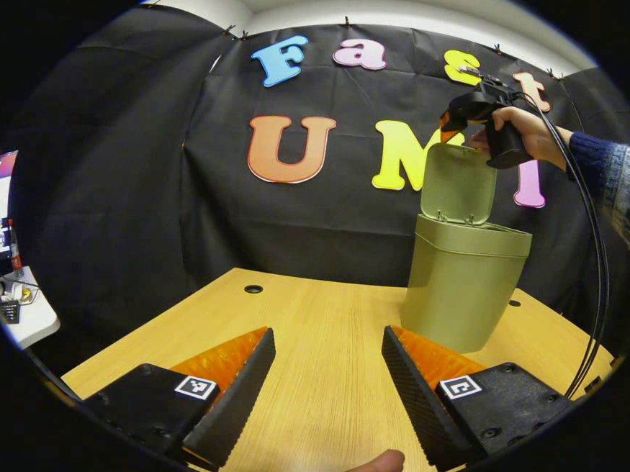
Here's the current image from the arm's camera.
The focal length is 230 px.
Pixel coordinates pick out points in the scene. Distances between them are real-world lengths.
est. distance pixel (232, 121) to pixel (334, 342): 82.5 cm
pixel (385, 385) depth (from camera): 26.1 cm
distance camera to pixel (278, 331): 40.2 cm
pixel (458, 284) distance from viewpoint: 29.0 cm
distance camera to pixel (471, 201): 40.8 cm
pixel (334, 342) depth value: 37.6 cm
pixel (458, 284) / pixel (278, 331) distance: 33.1 cm
